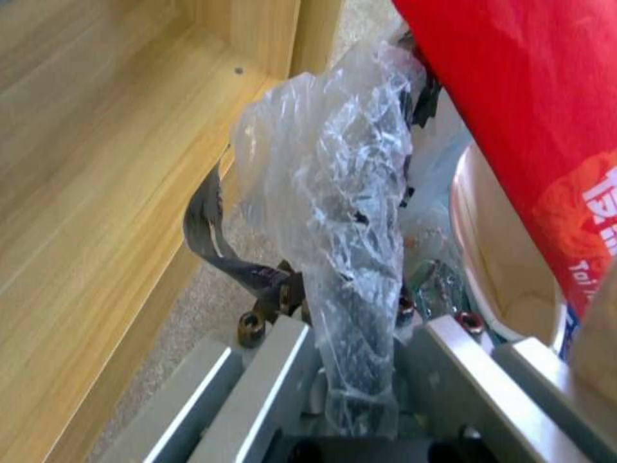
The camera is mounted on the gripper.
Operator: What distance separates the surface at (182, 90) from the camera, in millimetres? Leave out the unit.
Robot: 466
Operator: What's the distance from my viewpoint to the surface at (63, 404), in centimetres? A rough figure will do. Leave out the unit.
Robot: 29
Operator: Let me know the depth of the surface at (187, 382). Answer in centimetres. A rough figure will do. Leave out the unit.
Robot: 8
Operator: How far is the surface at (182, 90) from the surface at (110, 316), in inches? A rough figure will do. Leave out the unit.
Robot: 10
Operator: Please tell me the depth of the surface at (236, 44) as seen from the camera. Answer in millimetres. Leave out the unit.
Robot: 524
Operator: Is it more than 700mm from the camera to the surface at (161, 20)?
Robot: No
